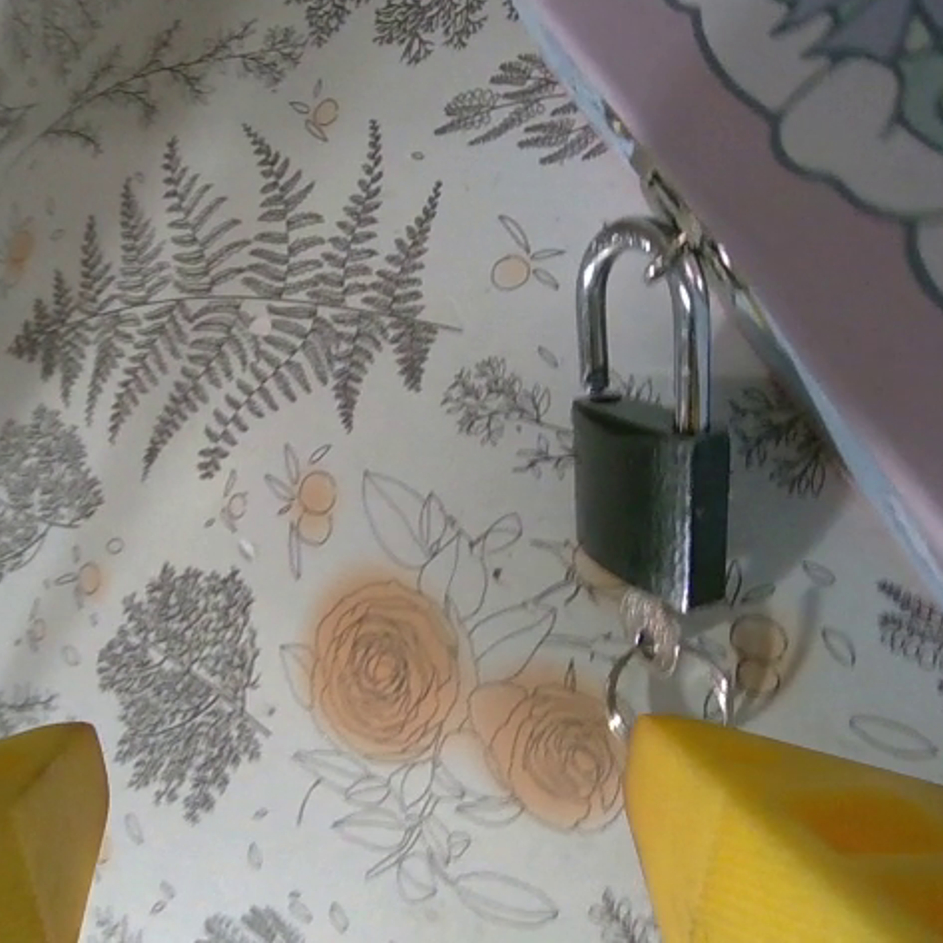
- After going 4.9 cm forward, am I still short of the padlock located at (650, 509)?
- no
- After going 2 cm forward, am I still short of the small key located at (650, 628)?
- yes
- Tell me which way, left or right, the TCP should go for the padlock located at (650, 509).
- The answer is right.
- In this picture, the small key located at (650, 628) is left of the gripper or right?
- The small key located at (650, 628)? right.
